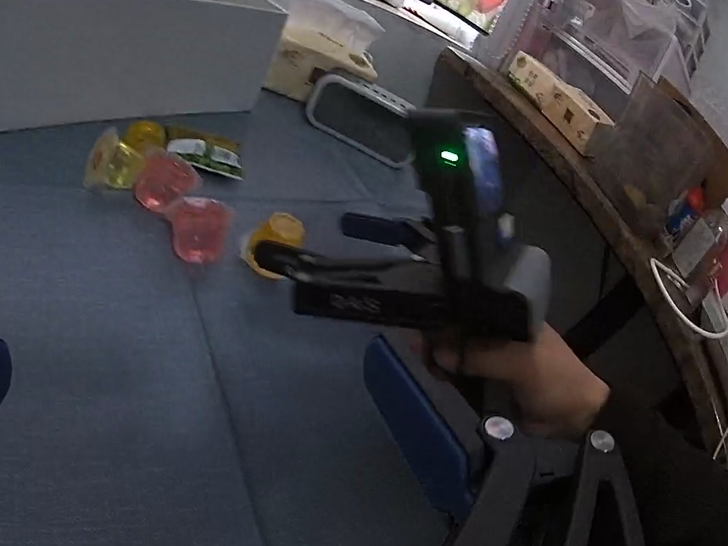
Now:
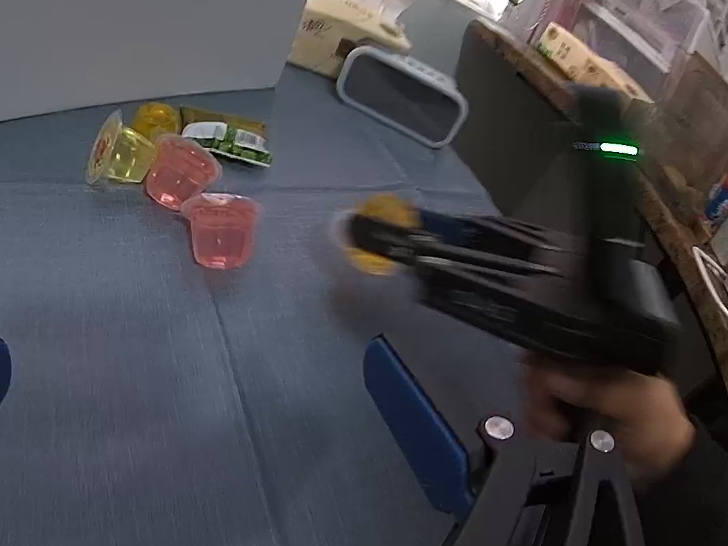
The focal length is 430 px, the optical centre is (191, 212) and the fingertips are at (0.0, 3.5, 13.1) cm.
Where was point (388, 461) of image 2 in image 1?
[367, 455]
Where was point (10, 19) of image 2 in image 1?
[25, 42]
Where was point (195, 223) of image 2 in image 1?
[177, 224]
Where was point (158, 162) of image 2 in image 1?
[146, 172]
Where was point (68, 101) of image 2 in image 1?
[68, 116]
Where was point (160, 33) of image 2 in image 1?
[151, 60]
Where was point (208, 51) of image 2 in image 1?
[191, 77]
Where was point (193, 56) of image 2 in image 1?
[178, 81]
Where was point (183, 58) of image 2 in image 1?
[170, 82]
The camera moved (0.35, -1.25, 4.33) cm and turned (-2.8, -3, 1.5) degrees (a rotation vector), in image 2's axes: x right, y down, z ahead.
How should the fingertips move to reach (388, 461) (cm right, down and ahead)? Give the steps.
Same point in image 1: (367, 455)
Lens distortion: too large to triangulate
Depth by eye: about 17.4 cm
Right of the camera: about 10.0 cm
Down from the camera: about 12.6 cm
From the fingertips = (right, down, depth) - fingertips = (10.0, 12.6, 17.4) - (0.0, 3.5, 13.1) = (10.0, 9.1, 4.3) cm
Between the fingers? no
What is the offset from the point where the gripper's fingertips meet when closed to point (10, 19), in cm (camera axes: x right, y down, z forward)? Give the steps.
Same point in image 1: (25, 42)
Lens distortion: too large to triangulate
Depth by eye: about 23.7 cm
Right of the camera: about -11.5 cm
Down from the camera: about -12.3 cm
From the fingertips = (right, down, depth) - fingertips = (-11.5, -12.3, 23.7) - (0.0, 3.5, 13.1) = (-11.5, -15.8, 10.6) cm
Between the fingers? no
